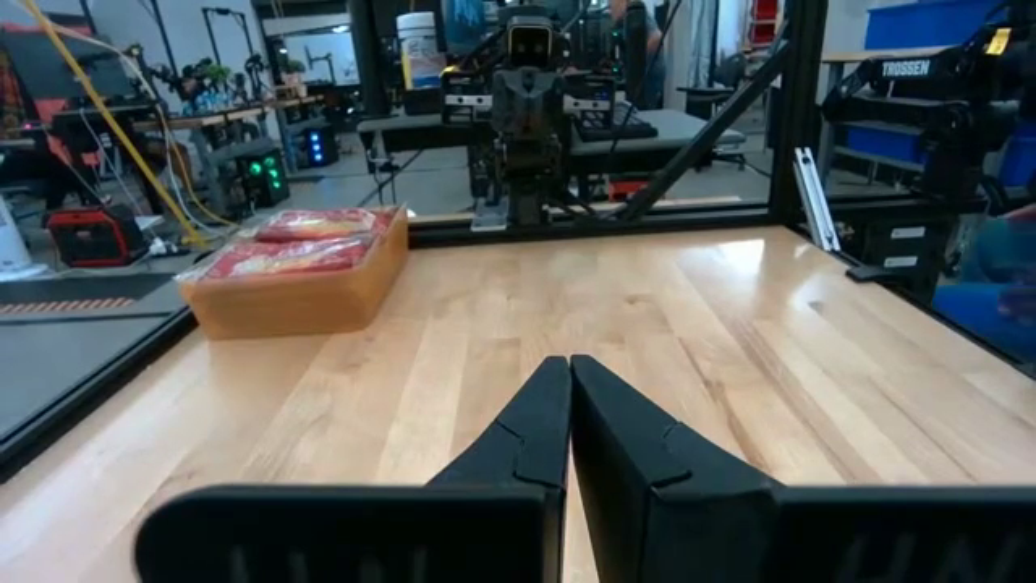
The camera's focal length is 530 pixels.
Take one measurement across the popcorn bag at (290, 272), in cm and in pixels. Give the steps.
Actual span ≈ 23.3 cm
Edge pixels: (177, 279), (401, 266)
Span in the image = sqrt((401 - 177)^2 + (279 - 266)^2) = 224 px
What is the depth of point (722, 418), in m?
0.363
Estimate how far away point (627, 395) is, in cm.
8.5
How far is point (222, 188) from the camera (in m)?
4.429
